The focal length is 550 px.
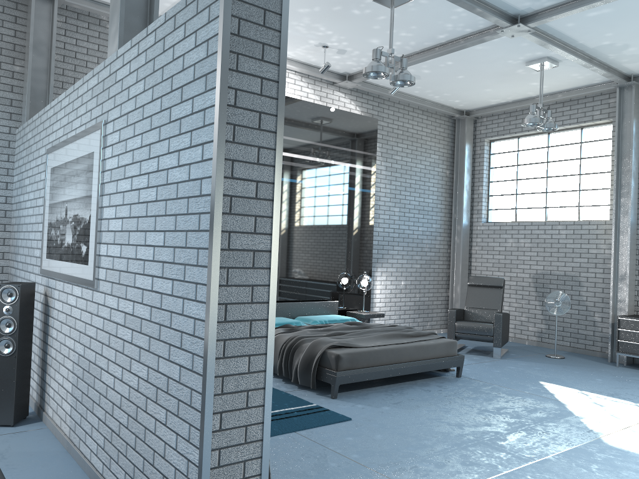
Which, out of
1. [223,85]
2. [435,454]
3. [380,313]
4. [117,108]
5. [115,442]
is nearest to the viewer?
[223,85]

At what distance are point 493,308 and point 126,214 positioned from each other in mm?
6495

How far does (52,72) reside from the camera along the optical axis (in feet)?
18.6

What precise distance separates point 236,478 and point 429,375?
4.47 metres

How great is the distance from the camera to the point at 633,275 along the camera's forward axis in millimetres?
7642

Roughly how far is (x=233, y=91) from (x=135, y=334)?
1.35 metres

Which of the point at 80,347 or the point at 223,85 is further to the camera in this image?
the point at 80,347

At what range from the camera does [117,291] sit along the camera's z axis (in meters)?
3.03

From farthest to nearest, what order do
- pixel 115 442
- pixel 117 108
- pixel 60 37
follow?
1. pixel 60 37
2. pixel 117 108
3. pixel 115 442

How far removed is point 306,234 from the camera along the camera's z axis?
7.88 metres

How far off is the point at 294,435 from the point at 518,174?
22.9ft

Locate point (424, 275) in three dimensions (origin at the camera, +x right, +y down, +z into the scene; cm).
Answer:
(182, 64, 964)

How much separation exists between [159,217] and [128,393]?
3.09 feet

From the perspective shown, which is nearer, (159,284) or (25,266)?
(159,284)

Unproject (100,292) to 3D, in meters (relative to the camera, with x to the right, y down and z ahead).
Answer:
(-1.30, 0.32, 3.27)

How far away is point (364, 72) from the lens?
540 centimetres

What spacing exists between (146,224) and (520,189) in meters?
8.03

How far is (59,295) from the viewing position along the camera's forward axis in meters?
4.01

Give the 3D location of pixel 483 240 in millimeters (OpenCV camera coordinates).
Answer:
(2898, 17, 9791)

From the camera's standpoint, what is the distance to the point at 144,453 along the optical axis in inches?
103

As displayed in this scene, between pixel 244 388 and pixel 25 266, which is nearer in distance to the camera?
pixel 244 388

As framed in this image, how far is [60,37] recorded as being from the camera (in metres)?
5.99

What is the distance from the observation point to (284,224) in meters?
7.63
